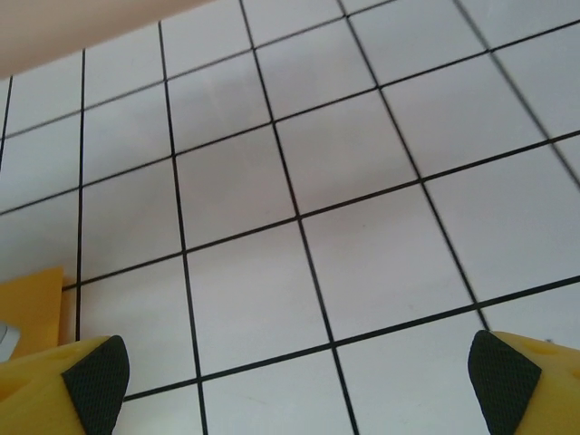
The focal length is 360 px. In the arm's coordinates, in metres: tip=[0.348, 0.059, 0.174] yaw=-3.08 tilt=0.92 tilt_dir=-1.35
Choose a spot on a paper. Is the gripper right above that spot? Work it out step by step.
Paper: pixel (32, 304)
Spot straight below the gripper: (348, 374)
Offset right in the picture ≈ -0.264 m
Offset up in the picture ≈ 0.061 m
Picture right, in the arm's axes = (cos(yaw), sin(yaw)) = (cos(-3.08), sin(-3.08)) = (-0.998, -0.062)
Picture up, in the arm's axes = (-sin(yaw), cos(yaw)) = (0.062, -0.998)
Move = offset right × picture right + offset up × picture up = -0.264 × (-0.998, -0.062) + 0.061 × (0.062, -0.998) = (0.267, -0.045) m
New position = tip + move = (0.348, 0.059) + (0.267, -0.045) = (0.615, 0.014) m
Length of the move = √(0.267² + (-0.045)²) = 0.271 m
Lined up (within 0.02 m)? 0.271 ≥ 0.02, so no
